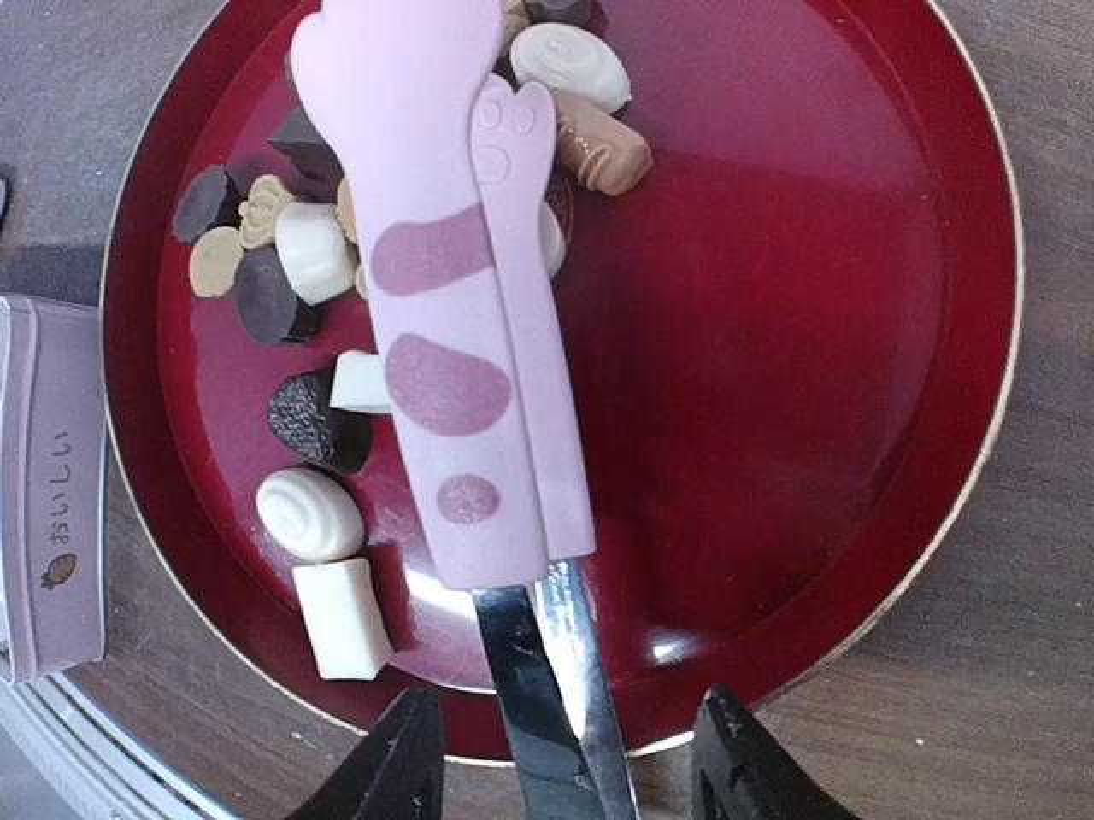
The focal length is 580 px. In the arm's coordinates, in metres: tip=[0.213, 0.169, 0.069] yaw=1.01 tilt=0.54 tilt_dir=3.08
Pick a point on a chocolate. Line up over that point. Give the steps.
Chocolate: at (276, 316)
Going straight down, the gripper lands at: (589, 677)
Error right in the picture ≈ -0.098 m
Error up in the picture ≈ 0.087 m
Picture right, in the arm's axes = (cos(yaw), sin(yaw)) = (cos(1.01), sin(1.01)) = (0.532, 0.847)
Picture up, in the arm's axes = (-sin(yaw), cos(yaw)) = (-0.847, 0.532)
Move = error right × picture right + error up × picture up = -0.098 × (0.532, 0.847) + 0.087 × (-0.847, 0.532) = (-0.126, -0.037) m
New position = tip + move = (0.213, 0.169) + (-0.126, -0.037) = (0.087, 0.132) m
Distance to move = √((-0.126)² + (-0.037)²) = 0.131 m
Lined up to begin with (within 0.02 m)? 0.131 ≥ 0.02, so no
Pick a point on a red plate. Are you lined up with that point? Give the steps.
Red plate: at (792, 315)
Going straight down, the gripper lands at: (589, 677)
Error right in the picture ≈ 0.045 m
Error up in the picture ≈ 0.079 m
Picture right, in the arm's axes = (cos(yaw), sin(yaw)) = (cos(1.01), sin(1.01)) = (0.532, 0.847)
Picture up, in the arm's axes = (-sin(yaw), cos(yaw)) = (-0.847, 0.532)
Move = error right × picture right + error up × picture up = 0.045 × (0.532, 0.847) + 0.079 × (-0.847, 0.532) = (-0.043, 0.080) m
New position = tip + move = (0.213, 0.169) + (-0.043, 0.080) = (0.170, 0.249) m
Distance to move = √((-0.043)² + 0.080²) = 0.091 m
Lined up (within 0.02 m)? 0.091 ≥ 0.02, so no
